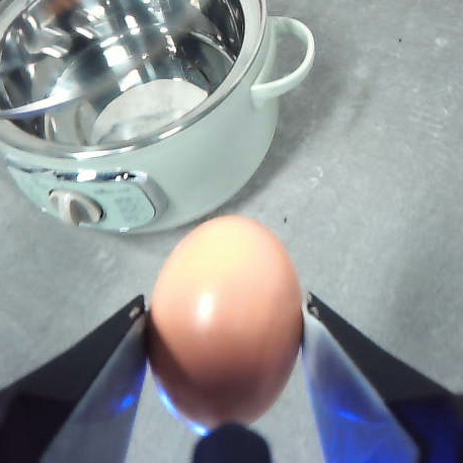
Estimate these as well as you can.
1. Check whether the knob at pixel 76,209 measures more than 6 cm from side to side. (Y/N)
N.
